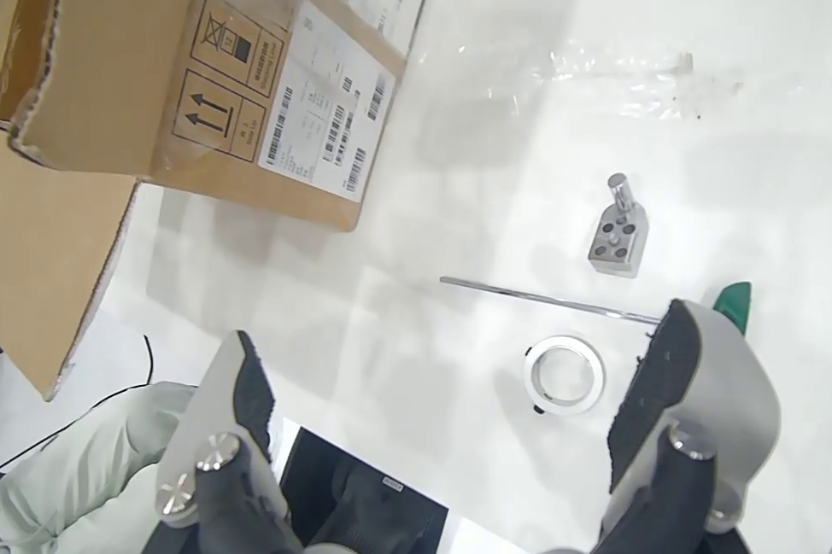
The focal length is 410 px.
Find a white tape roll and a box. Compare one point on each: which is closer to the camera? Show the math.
White tape roll: at (540, 353), depth ~ 26.4 cm
Box: at (164, 31), depth ~ 17.0 cm
Comparison: 17.0 < 26.4
Closer: box
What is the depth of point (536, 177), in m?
0.269
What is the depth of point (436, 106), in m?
0.303
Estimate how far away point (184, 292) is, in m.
0.440
